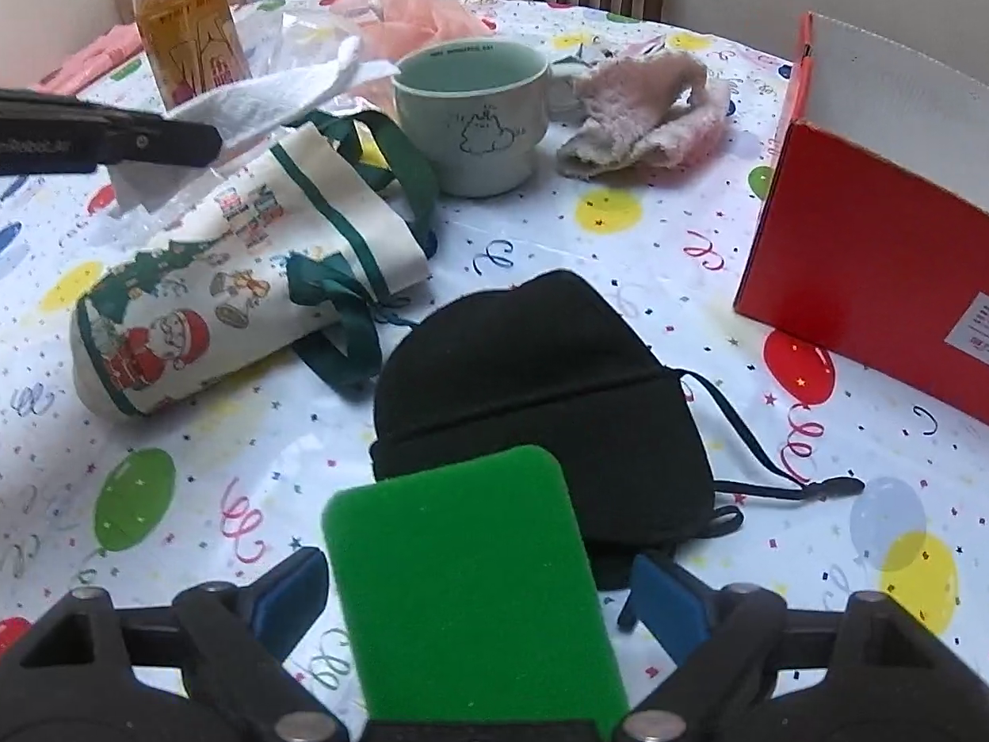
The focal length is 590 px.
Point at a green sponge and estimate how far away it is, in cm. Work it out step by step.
Pixel: (472, 584)
Edge pixels: (351, 645), (593, 581)
Apparent size = sqrt((593 - 351)^2 + (645 - 581)^2) = 250 px
Physical size: about 5.6 cm
Distance from the camera = focal length * physical size / apparent size = 590 * 5.6 / 250 = 13.2 cm
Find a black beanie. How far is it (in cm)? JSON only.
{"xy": [543, 386], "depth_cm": 21.9}
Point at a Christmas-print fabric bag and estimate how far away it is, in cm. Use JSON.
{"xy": [242, 276], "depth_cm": 24.3}
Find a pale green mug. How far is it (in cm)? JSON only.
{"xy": [475, 118], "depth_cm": 27.4}
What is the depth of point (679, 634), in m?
0.105
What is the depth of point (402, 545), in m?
0.131
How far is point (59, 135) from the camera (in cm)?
12.6
